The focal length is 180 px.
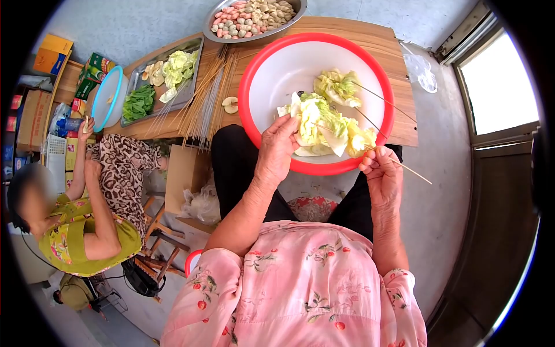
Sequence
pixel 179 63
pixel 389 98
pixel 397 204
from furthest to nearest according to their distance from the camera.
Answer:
1. pixel 179 63
2. pixel 389 98
3. pixel 397 204

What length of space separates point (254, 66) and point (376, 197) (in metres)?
0.405

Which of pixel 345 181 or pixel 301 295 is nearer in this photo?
pixel 301 295

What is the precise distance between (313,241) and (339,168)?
163 millimetres

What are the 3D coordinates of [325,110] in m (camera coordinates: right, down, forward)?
(0.134, -0.159, 0.425)

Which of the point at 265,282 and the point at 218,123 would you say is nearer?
the point at 265,282

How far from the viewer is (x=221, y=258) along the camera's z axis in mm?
247

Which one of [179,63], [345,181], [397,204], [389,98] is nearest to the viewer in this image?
[397,204]

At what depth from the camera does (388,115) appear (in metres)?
0.331

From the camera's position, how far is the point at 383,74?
323 millimetres

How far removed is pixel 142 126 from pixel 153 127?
0.716 feet

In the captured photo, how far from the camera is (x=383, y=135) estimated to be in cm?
32.9

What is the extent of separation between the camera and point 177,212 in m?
0.701

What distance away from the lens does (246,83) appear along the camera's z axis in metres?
0.391

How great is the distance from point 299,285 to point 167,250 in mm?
1090

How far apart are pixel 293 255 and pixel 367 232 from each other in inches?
9.09

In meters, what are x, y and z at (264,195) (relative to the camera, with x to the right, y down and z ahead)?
(-0.017, 0.040, 0.313)

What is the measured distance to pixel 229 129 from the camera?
401mm

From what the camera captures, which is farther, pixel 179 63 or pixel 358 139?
pixel 179 63

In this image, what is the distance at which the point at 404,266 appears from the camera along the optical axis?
0.841ft

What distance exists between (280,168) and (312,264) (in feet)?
0.574

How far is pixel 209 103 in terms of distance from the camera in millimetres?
531

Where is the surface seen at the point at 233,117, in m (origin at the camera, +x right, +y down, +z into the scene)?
(-0.126, -0.169, 0.521)
